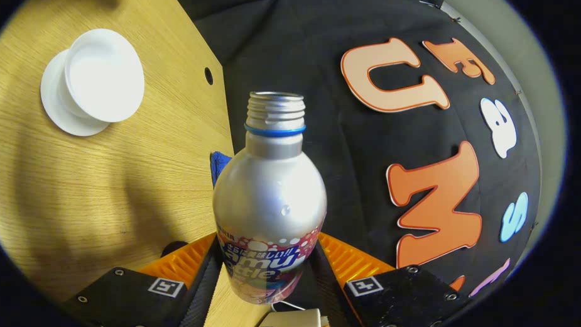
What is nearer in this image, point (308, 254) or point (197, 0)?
point (308, 254)

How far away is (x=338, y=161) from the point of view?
37.5 cm

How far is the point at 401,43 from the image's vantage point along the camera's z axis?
380mm

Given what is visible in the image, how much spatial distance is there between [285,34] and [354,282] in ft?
1.86

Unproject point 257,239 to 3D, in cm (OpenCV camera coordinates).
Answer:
(-1.4, 4.0, 8.6)

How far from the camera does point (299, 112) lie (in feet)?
0.28

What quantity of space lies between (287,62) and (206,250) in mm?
454

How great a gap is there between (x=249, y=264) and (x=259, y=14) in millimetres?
665

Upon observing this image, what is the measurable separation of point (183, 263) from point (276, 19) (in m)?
0.63

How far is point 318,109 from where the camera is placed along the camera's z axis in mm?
393

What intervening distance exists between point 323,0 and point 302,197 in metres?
0.65

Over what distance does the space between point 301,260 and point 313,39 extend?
519mm

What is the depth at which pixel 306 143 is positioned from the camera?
391mm

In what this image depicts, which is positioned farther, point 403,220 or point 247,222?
point 403,220

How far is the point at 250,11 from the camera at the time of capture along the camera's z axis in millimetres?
434

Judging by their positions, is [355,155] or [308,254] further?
[355,155]

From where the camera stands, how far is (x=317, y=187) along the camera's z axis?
9.6 cm

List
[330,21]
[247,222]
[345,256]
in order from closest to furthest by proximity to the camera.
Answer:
[247,222] < [345,256] < [330,21]

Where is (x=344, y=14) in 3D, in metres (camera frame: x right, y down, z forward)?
(0.179, -0.474, 0.408)

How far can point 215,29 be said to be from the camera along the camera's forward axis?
0.46m

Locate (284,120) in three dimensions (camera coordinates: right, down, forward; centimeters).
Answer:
(-0.2, -2.0, 8.1)

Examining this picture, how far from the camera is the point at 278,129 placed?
0.08 metres

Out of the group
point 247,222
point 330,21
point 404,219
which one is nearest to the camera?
point 247,222
